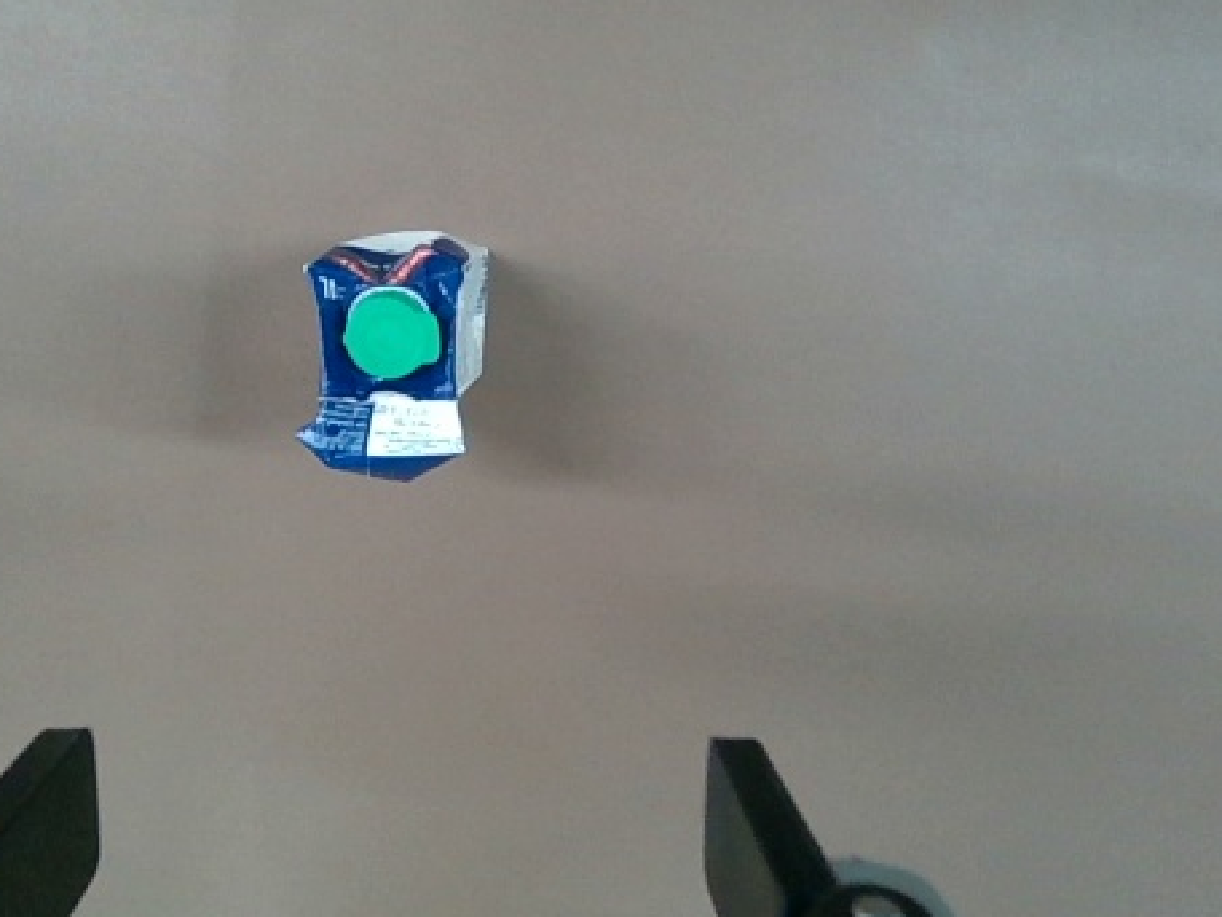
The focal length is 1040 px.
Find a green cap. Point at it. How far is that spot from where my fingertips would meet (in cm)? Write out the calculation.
Where the fingertips would meet: at (413, 762), depth ≈ 16.4 cm
Green cap: at (395, 339), depth ≈ 37.6 cm
Ahead = object depth - fingertip depth = 37.6 - 16.4 = 21.2 cm
Right of the fingertips ≈ -2.0 cm
Down from the fingertips ≈ -7.6 cm
Total distance = √(ahead² + right² + down²) = √(21.2² + (-2.0)² + (-7.6)²) = 22.6 cm
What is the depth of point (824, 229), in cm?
55.4
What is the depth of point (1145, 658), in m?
0.594
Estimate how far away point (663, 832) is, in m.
0.620
